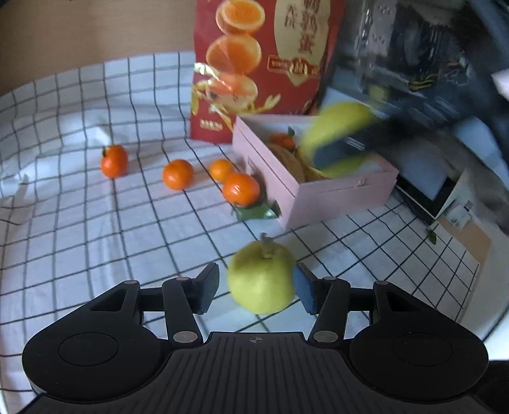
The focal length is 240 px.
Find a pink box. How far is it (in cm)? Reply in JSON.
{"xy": [313, 202], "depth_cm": 27.0}
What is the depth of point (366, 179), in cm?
28.7
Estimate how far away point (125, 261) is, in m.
0.22
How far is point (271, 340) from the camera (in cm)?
5.9
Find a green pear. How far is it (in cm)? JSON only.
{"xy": [260, 279], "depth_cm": 16.8}
